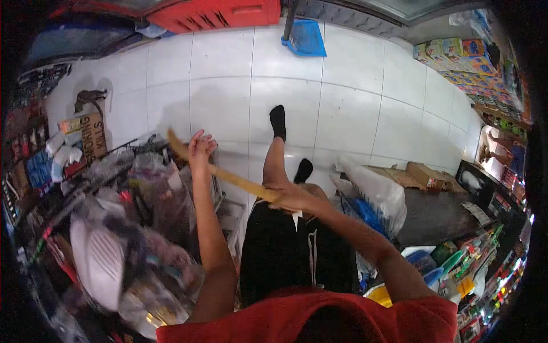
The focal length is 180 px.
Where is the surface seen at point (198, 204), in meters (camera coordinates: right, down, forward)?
(-0.169, 0.079, 0.375)

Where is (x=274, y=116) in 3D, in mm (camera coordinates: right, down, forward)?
(14, -308, 971)

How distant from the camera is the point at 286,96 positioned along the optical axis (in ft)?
2.976

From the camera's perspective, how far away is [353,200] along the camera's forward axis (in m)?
0.634

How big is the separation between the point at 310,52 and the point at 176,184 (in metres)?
0.921

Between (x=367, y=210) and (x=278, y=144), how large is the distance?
0.506m

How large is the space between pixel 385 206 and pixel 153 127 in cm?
140.4

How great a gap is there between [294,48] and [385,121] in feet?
2.414

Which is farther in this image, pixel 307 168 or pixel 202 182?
pixel 307 168

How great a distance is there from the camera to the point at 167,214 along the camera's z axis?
1.430 feet

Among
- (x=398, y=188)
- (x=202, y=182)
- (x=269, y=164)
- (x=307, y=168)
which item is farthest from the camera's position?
(x=307, y=168)

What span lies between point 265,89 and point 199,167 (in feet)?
2.291

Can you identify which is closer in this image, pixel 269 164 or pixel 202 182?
pixel 202 182

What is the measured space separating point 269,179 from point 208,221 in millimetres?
350

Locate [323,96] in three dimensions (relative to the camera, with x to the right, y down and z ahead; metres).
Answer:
(0.294, -0.421, 0.911)

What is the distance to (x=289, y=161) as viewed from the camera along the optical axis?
1.085m

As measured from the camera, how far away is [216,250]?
0.349 meters

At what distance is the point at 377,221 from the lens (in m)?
0.509

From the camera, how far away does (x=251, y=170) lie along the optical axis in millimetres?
1146

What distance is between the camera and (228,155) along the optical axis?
3.759 ft

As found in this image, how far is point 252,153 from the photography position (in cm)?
109.3

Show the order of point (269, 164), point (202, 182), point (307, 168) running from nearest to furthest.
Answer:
point (202, 182) < point (269, 164) < point (307, 168)
